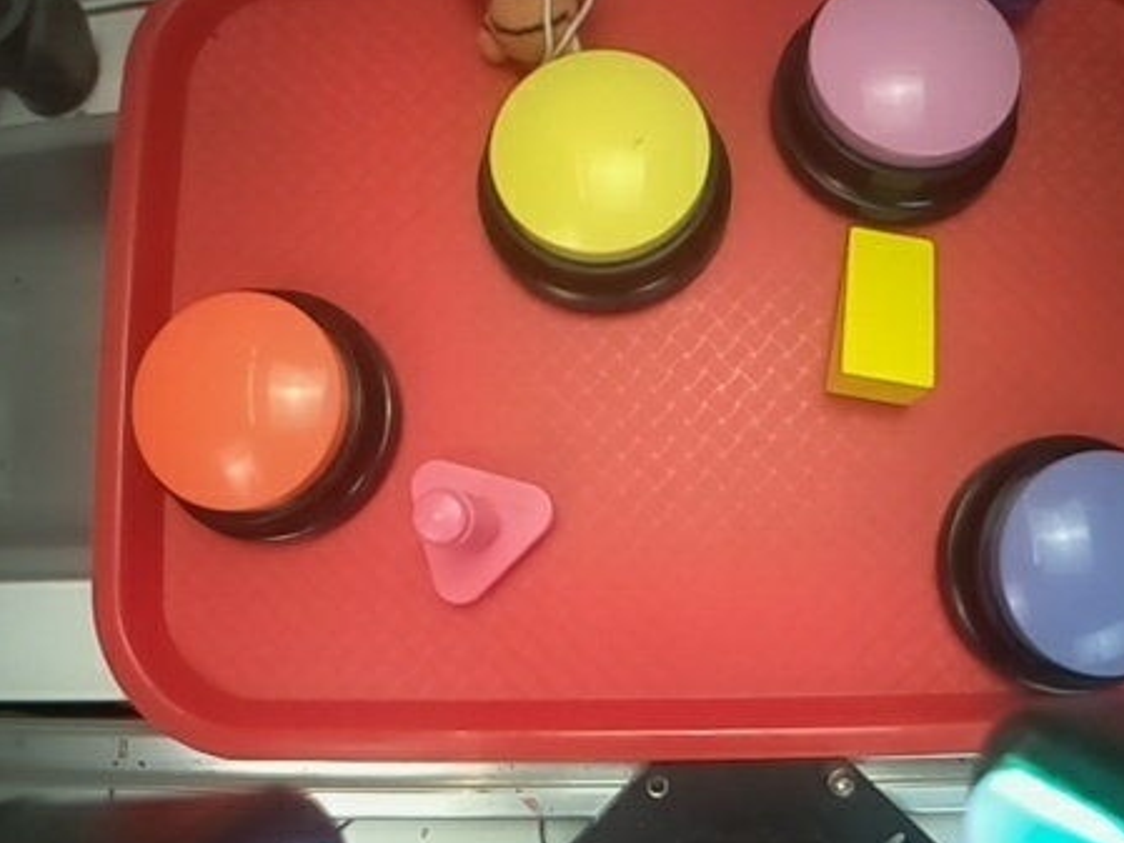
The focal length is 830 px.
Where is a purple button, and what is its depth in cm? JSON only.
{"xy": [912, 56], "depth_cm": 26.2}
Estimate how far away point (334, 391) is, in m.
0.253
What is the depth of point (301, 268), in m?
0.289
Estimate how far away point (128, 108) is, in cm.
27.8
